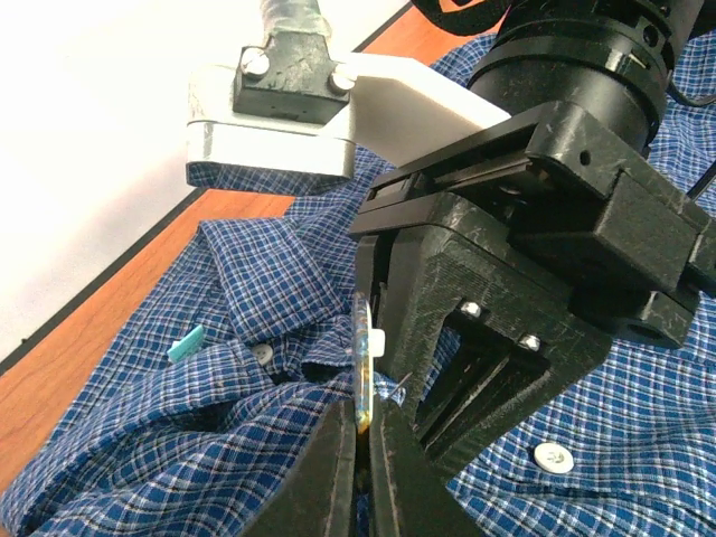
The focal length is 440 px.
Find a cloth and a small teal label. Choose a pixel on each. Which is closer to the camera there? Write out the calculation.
Cloth: at (165, 448), depth ≈ 16.0 cm
Small teal label: at (190, 344), depth ≈ 19.5 cm
Comparison: 16.0 < 19.5
Closer: cloth
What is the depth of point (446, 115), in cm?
10.9
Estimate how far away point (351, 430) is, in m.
0.08
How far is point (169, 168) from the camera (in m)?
0.33
